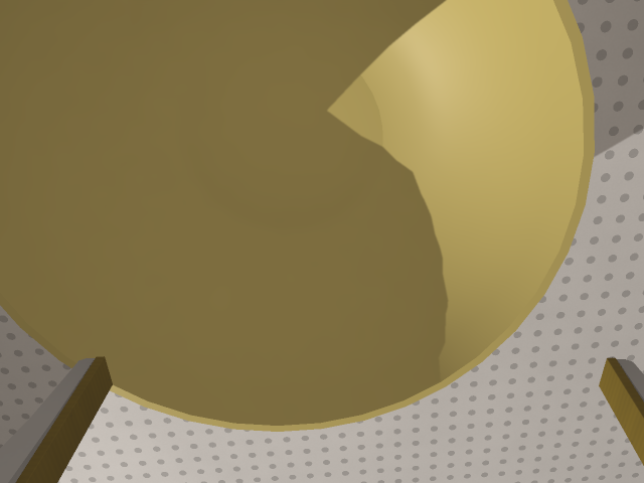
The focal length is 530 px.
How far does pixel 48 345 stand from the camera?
6.92 inches

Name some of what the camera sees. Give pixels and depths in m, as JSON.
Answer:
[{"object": "bowl", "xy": [262, 188], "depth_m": 0.209}]

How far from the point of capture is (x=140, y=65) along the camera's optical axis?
18.3 cm

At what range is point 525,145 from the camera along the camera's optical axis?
0.167m

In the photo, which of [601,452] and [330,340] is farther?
[601,452]

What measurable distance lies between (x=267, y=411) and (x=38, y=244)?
0.096m

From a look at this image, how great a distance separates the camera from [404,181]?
0.671 ft

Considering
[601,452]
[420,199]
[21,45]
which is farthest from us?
[601,452]

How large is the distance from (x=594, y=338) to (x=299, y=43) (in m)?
0.190

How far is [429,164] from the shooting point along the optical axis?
19.8 cm

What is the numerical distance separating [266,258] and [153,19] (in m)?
0.096

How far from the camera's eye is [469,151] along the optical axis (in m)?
0.185

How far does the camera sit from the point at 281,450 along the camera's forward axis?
0.281 m

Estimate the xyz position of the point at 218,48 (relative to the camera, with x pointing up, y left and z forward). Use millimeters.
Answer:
(66, 35, 185)

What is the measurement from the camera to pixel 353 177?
20.6cm

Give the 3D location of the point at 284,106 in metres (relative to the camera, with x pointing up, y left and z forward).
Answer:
(0.049, 0.014, 0.194)

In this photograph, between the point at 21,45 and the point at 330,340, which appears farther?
the point at 330,340

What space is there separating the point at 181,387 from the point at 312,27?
5.30 inches
